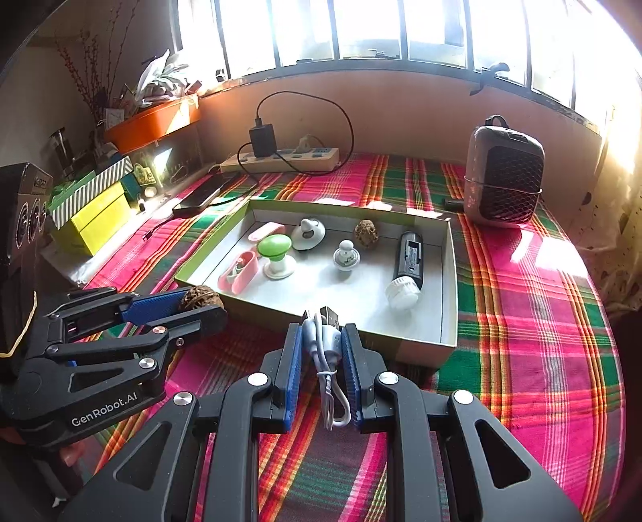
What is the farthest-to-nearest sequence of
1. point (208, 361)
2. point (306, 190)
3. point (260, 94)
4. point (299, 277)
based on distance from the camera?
point (260, 94) → point (306, 190) → point (299, 277) → point (208, 361)

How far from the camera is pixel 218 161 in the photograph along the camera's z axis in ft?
2.000

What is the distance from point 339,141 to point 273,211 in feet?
1.011

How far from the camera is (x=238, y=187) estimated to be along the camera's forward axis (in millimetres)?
432

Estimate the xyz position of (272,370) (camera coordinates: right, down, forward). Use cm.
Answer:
(-1.8, 3.8, 8.7)

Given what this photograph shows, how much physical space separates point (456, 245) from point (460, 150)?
31.0cm

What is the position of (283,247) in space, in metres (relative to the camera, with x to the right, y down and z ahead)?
(-0.033, -0.020, 0.226)

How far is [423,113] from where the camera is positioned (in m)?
0.395

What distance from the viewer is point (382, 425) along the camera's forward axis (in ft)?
0.215

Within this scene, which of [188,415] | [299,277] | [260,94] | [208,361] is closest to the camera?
[188,415]

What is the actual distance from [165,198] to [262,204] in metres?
0.334

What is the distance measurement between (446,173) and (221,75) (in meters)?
0.584

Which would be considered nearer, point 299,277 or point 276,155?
point 299,277

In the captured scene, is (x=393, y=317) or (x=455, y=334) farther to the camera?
(x=393, y=317)

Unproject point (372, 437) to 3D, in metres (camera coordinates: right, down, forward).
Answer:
(0.035, 0.108, 0.130)

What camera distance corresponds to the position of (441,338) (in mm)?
174

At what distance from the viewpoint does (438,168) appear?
0.422m

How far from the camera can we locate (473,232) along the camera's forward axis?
0.268 meters

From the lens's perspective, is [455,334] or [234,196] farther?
[234,196]

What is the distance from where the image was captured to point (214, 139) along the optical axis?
564 mm

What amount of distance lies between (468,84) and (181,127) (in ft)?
2.067

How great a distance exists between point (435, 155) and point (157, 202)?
24.60 inches

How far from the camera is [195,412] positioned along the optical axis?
62 millimetres
